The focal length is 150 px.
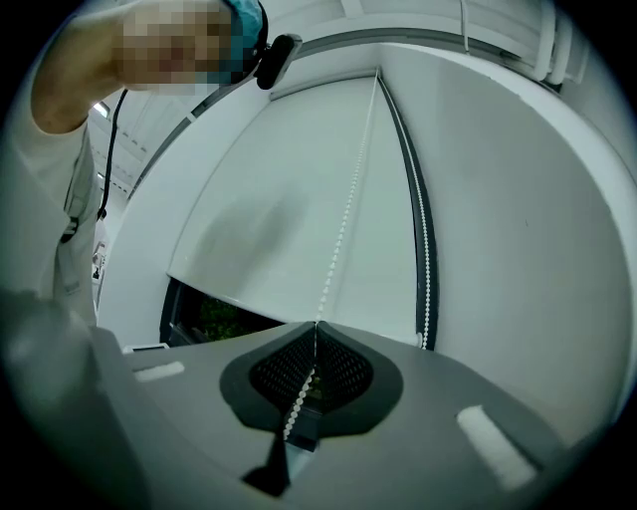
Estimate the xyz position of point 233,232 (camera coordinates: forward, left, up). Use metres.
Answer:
(0.359, 0.224, 0.049)

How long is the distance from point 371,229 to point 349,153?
0.724 feet

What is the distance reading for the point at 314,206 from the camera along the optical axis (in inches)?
12.18

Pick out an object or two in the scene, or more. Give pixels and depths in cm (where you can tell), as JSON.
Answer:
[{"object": "window", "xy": [209, 317]}, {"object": "chain", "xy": [342, 230]}, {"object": "blind", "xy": [279, 219], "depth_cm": 32.6}]

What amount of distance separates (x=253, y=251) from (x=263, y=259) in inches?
1.45

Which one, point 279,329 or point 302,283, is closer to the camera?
point 279,329

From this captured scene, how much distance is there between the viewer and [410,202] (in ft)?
0.830

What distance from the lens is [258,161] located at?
0.443m

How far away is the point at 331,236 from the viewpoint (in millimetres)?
275

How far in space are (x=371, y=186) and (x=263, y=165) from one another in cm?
34.6

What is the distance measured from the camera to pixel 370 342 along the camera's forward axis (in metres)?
0.074

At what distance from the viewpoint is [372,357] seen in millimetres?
60

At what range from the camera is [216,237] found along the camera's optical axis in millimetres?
375

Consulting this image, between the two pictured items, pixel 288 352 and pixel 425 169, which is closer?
pixel 288 352

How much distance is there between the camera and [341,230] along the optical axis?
0.273 metres

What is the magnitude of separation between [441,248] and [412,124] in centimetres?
33.3

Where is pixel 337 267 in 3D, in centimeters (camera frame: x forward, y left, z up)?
(25.3, -3.1, -2.7)

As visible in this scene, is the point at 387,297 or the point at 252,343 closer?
the point at 252,343
